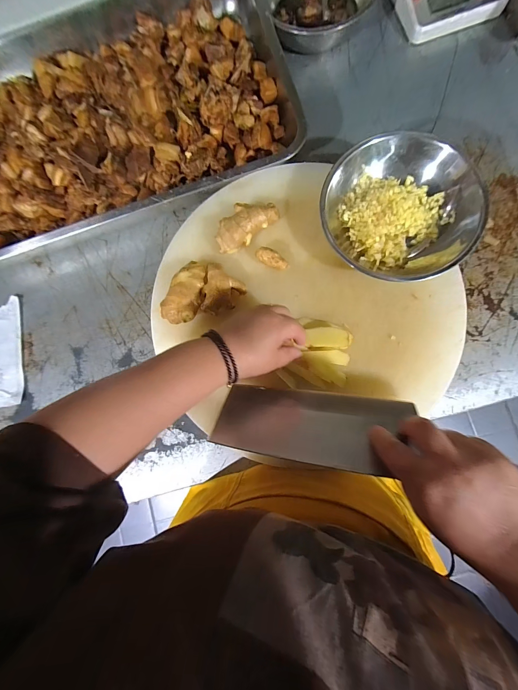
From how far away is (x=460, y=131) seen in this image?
0.44m

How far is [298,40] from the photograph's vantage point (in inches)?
18.61

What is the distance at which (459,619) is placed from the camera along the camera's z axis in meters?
0.17

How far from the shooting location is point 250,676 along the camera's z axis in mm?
133

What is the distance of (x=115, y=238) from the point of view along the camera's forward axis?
1.620 ft

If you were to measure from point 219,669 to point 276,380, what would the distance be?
0.895ft

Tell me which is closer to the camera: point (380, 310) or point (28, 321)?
point (380, 310)

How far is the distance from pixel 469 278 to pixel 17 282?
0.73 meters

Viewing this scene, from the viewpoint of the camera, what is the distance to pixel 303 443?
0.33 meters

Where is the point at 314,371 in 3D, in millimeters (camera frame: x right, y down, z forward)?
(73, 34, 367)

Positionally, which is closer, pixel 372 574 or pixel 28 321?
pixel 372 574

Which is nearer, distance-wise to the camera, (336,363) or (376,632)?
(376,632)

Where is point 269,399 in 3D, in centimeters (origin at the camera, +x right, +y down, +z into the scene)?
(1.3, 6.6, 34.0)

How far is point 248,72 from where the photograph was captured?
461 millimetres

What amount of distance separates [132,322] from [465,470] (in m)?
0.46

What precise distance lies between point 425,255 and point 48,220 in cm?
58.7

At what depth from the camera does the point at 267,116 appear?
1.479 ft

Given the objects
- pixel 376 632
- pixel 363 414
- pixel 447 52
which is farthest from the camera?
pixel 447 52

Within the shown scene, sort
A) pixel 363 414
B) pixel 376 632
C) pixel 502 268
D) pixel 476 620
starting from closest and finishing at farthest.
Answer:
pixel 376 632 < pixel 476 620 < pixel 363 414 < pixel 502 268

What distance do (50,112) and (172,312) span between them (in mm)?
390

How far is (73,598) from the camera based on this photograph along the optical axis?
16.5 centimetres

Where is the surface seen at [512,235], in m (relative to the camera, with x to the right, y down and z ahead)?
(0.373, -0.160, 0.412)

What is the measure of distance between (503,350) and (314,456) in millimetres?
316
